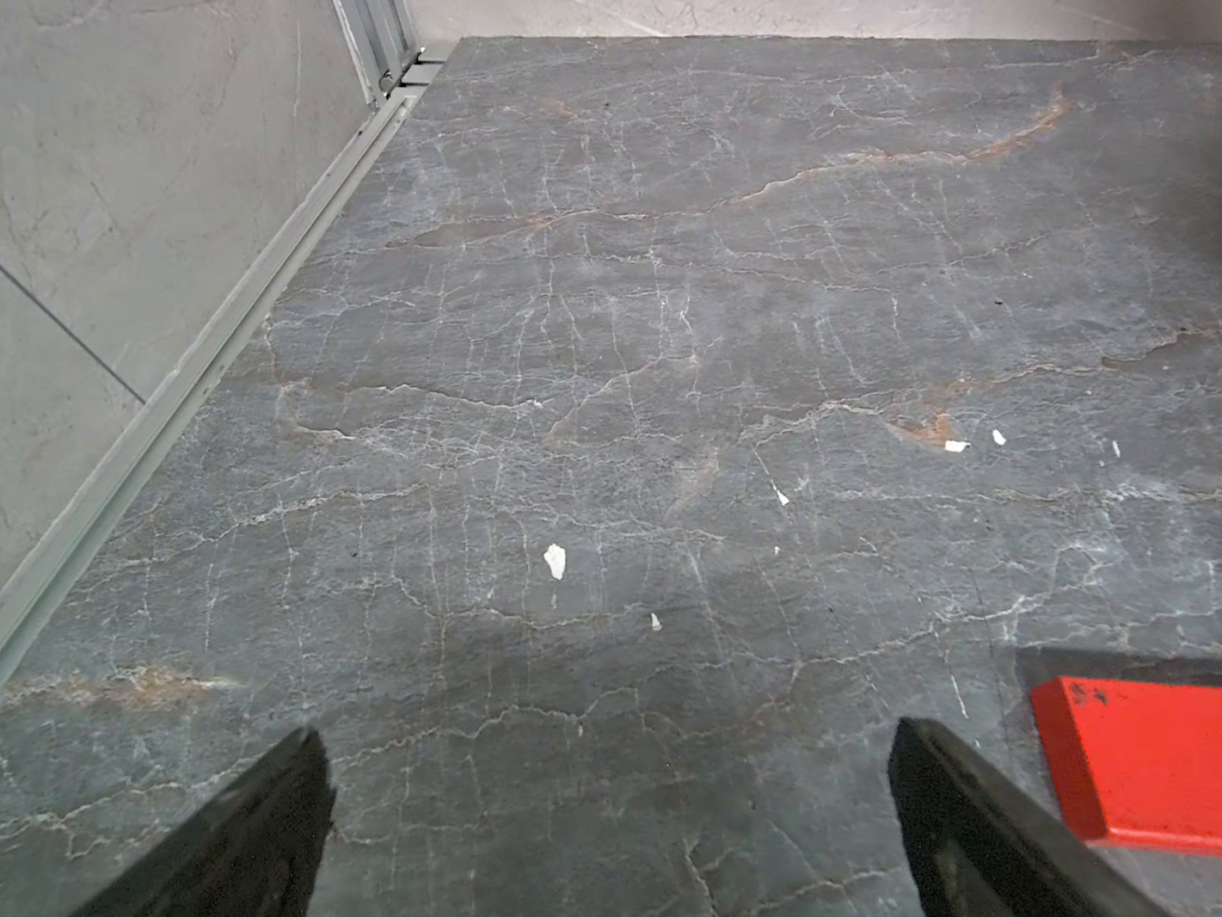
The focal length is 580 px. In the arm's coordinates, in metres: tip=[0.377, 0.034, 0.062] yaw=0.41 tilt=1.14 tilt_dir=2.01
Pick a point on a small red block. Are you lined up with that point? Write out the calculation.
Small red block: pixel (1207, 771)
Going straight down, the gripper lands at: (626, 818)
Offset right in the image ≈ 0.123 m
Offset up in the image ≈ 0.004 m
Image right, in the arm's axes = (cos(yaw), sin(yaw)) = (cos(0.41), sin(0.41)) = (0.917, 0.399)
Image up, in the arm's axes = (-sin(yaw), cos(yaw)) = (-0.399, 0.917)
Move = offset right × image right + offset up × image up = 0.123 × (0.917, 0.399) + 0.004 × (-0.399, 0.917) = (0.111, 0.053) m
New position = tip + move = (0.377, 0.034) + (0.111, 0.053) = (0.488, 0.087) m
Distance to move = √(0.111² + 0.053²) = 0.123 m
Lined up (within 0.02 m)? 0.123 ≥ 0.02, so no
